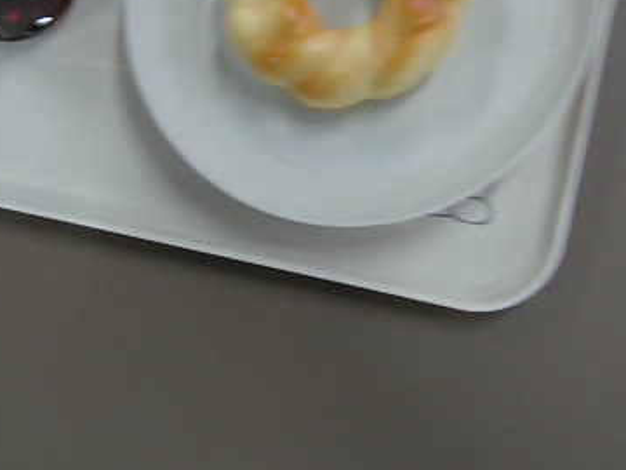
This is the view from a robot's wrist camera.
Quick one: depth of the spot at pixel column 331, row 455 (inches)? Looks like 13.7 in.
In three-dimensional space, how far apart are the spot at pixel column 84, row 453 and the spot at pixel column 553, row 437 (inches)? About 7.9 in, straight-line.
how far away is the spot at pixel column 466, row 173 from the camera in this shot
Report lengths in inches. Approximately 13.2 in.
